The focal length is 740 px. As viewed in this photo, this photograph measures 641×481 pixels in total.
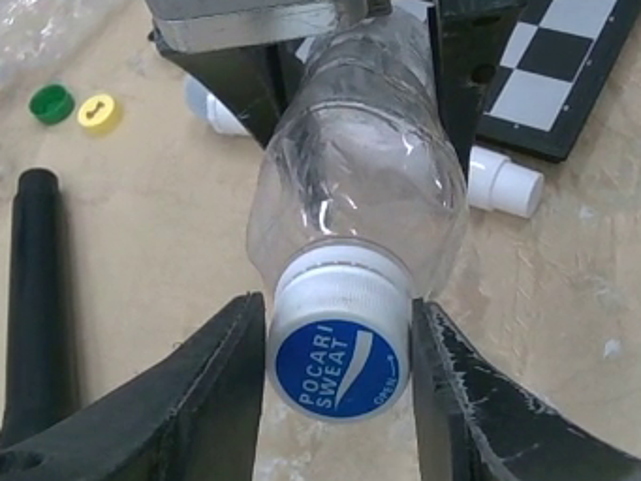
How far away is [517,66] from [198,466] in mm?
365

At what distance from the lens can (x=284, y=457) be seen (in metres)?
0.370

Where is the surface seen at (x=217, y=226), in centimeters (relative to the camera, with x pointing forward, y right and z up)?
(45.4, -6.2, 0.9)

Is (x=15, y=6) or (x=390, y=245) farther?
(x=15, y=6)

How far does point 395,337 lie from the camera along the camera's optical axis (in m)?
0.142

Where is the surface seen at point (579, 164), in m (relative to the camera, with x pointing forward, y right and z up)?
(0.397, 0.145, 0.042)

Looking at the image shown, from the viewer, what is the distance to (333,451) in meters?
0.363

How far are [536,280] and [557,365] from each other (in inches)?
1.82

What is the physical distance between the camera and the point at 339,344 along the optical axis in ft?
0.466

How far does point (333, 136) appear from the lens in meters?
0.183

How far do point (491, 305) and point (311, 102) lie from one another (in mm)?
213

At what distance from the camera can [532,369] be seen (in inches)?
13.84

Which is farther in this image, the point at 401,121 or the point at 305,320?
the point at 401,121

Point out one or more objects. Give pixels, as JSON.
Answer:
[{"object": "clear crinkled bottle", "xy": [356, 164]}]

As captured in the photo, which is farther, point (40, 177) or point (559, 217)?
point (40, 177)

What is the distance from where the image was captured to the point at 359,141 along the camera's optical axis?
0.181 metres

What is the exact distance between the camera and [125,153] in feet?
1.676

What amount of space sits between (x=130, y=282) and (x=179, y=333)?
0.053 metres
